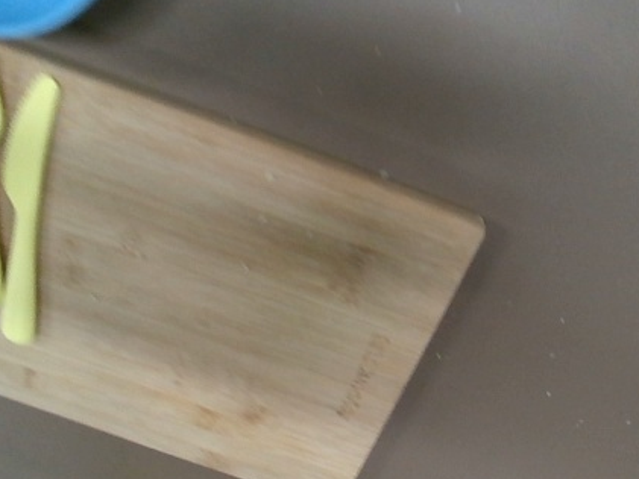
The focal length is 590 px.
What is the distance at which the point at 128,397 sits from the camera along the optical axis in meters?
0.388

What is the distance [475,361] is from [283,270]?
131 millimetres

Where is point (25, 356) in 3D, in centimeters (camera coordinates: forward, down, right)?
(38.5, 7.8, -19.5)

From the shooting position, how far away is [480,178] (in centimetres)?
30.7

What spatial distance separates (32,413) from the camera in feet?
1.382

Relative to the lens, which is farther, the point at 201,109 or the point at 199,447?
the point at 199,447

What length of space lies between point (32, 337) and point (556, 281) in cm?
32.1

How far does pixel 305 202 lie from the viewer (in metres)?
0.311

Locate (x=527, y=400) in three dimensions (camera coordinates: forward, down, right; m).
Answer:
(0.360, 0.102, 0.131)

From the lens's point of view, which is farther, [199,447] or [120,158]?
[199,447]

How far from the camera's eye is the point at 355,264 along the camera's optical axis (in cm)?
32.2

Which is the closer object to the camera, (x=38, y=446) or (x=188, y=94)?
(x=188, y=94)

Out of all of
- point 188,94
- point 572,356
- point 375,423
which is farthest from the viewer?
point 375,423

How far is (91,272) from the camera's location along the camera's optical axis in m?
0.348

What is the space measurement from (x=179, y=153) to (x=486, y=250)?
0.565 ft

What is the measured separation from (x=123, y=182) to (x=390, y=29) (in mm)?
159

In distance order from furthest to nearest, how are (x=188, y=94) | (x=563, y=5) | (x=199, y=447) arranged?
(x=199, y=447), (x=188, y=94), (x=563, y=5)

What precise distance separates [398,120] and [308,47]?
56 millimetres

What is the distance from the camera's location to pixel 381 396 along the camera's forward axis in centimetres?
35.7

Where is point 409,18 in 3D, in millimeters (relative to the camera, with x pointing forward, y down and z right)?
(280, -102, 42)

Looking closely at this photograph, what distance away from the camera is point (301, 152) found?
306mm

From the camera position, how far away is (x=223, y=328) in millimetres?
352

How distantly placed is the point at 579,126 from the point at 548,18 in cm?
5.3
